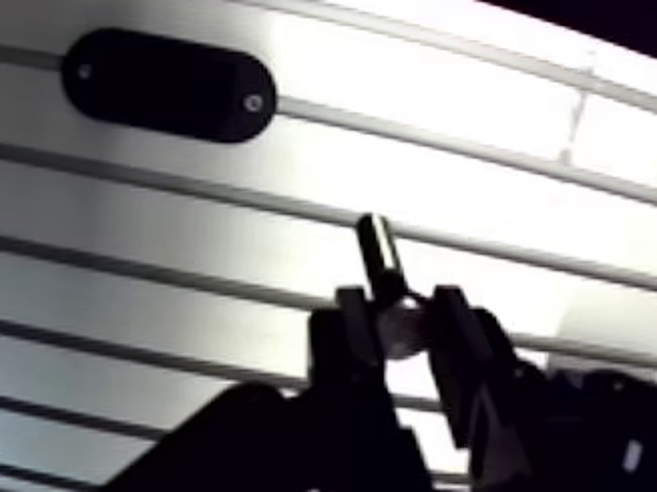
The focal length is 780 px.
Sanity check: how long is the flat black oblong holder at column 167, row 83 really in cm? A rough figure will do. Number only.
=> 11
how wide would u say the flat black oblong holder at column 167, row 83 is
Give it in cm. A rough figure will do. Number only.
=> 5
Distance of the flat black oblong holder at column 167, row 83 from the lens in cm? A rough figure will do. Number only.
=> 36
